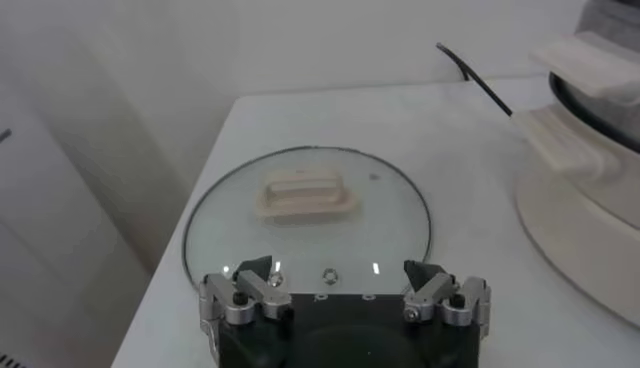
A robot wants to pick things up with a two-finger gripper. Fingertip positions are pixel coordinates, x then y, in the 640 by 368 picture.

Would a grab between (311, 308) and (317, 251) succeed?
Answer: No

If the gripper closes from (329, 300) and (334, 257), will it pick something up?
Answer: Yes

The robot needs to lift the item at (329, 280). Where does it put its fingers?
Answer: [[297, 278], [363, 279]]

